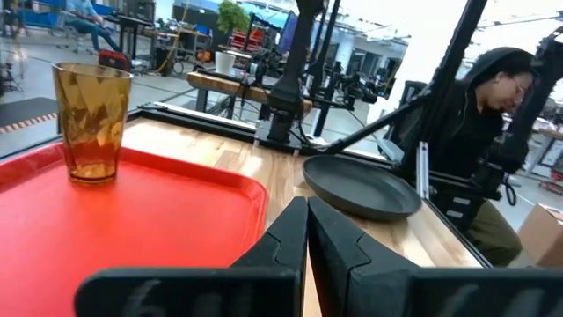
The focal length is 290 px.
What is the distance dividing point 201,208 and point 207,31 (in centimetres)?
552.7

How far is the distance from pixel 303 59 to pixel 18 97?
3.68 metres

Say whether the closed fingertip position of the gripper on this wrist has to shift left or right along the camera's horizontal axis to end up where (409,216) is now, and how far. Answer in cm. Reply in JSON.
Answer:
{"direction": "right", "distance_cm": 22.0}

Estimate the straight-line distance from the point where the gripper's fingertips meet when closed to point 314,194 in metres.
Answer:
0.46

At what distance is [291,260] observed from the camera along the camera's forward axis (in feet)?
0.20

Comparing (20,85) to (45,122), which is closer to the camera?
(45,122)

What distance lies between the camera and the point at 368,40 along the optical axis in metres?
4.70

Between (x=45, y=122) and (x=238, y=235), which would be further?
(x=45, y=122)

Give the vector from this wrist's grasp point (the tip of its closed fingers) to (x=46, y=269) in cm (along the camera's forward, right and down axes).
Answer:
(16.0, -23.7, 8.5)

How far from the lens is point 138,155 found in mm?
502

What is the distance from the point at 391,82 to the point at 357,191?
478.4 cm

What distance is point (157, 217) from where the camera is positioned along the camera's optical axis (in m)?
0.38

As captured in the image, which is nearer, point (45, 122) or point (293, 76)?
point (293, 76)

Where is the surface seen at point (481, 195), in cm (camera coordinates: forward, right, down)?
(80.0, 56.2, 10.0)

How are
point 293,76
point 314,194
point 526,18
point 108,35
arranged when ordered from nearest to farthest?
point 314,194 → point 293,76 → point 526,18 → point 108,35

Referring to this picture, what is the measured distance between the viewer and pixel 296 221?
81 millimetres

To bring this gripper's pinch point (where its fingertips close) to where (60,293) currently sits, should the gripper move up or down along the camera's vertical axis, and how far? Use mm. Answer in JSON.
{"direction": "down", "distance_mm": 99}

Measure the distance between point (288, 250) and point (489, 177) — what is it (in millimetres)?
935

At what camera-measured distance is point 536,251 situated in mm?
2610

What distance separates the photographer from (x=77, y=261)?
0.29 metres

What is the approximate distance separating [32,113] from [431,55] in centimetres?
533.3

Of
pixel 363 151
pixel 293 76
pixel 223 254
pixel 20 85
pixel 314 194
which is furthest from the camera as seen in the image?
pixel 20 85

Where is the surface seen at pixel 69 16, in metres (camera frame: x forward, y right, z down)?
(4.779, -3.627, -2.451)

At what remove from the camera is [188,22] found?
516.0 cm

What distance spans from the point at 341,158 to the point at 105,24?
581.1 centimetres

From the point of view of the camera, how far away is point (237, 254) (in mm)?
350

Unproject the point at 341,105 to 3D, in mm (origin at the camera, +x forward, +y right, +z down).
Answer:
(1934, 396, -376)
